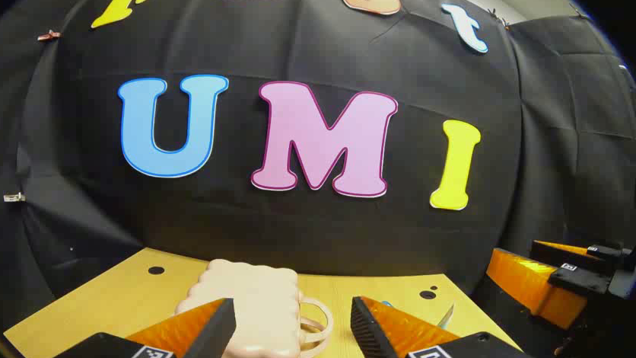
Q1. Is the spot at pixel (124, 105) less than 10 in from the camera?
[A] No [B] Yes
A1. A

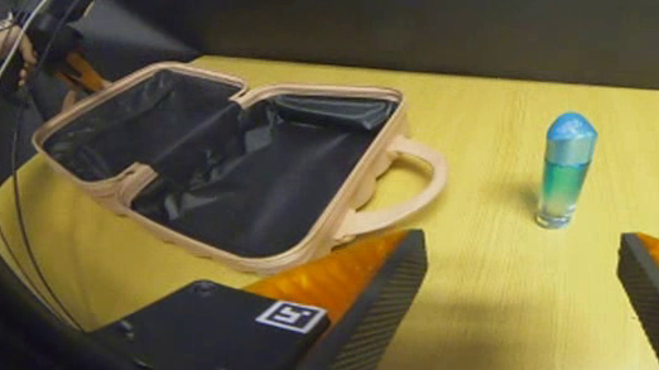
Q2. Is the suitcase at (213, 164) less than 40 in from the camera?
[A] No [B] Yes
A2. B

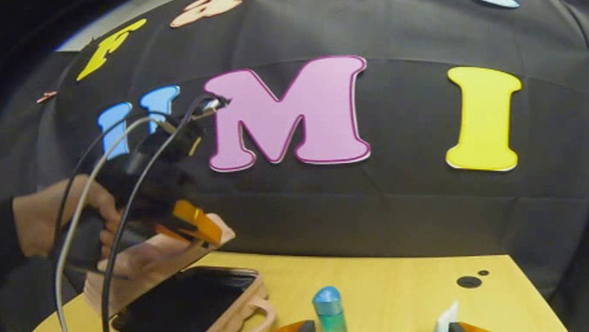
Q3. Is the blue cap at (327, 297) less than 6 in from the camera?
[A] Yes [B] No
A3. B

